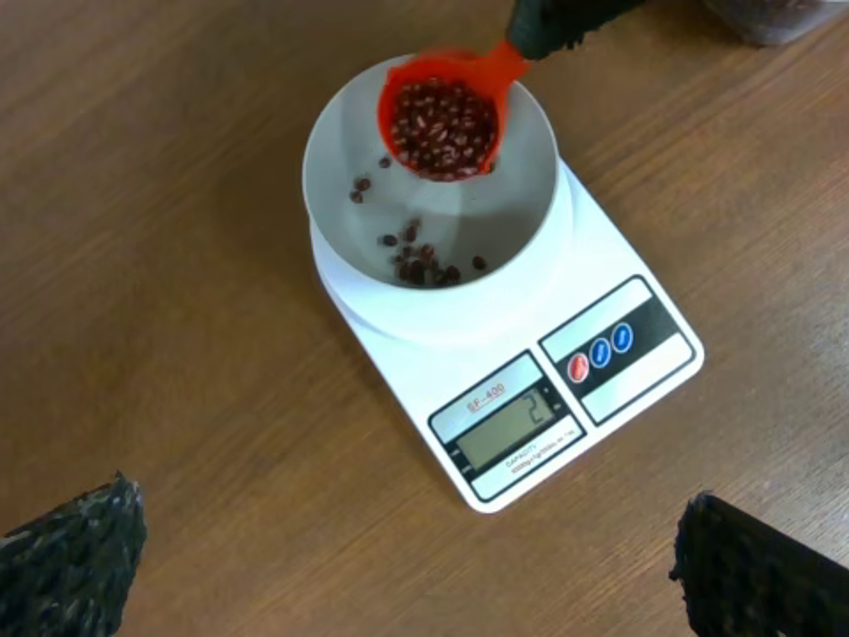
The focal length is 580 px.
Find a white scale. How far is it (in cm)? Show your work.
Location: (515, 399)
Edge pixels: (400, 400), (630, 247)
Apparent size = √((630 − 400)² + (400 − 247)²) = 276 px
True size ≈ 15.1 cm
Distance from the camera = focal length × true size / apparent size = 580 × 15.1 / 276 = 31.7 cm
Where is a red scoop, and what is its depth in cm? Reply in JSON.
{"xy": [487, 73], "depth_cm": 23.6}
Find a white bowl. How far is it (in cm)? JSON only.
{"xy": [496, 218], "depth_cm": 30.3}
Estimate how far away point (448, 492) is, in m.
0.323
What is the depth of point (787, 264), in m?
0.328
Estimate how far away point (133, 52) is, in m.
0.398
